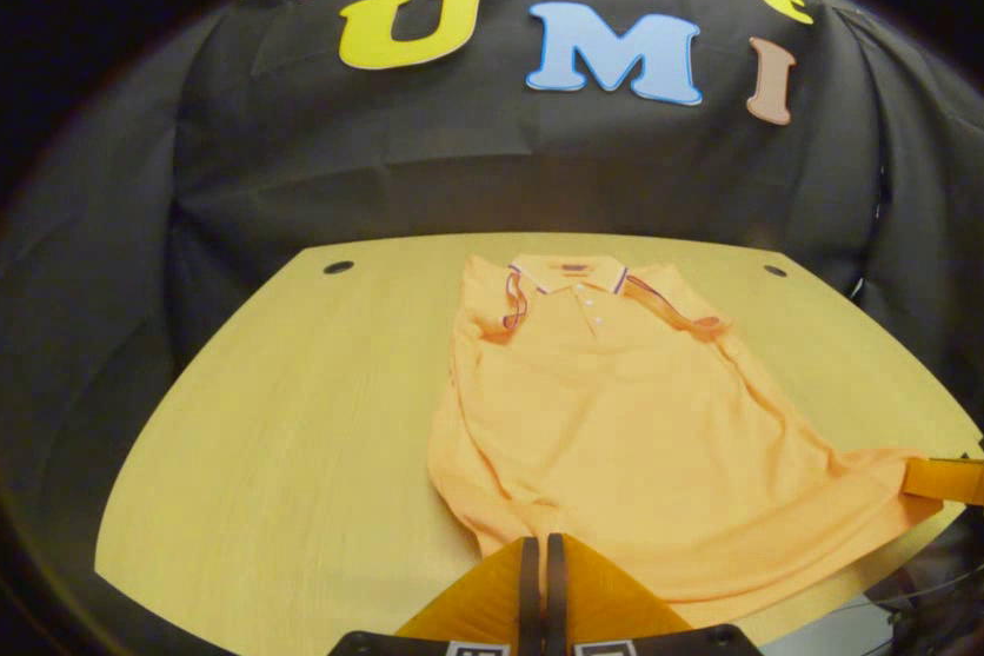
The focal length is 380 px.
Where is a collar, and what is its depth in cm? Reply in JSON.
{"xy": [558, 271], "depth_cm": 56.7}
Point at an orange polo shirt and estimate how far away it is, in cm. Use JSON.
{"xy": [620, 436], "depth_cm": 31.5}
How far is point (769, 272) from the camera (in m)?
0.676
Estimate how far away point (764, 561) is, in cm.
20.4
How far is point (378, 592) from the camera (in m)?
0.193
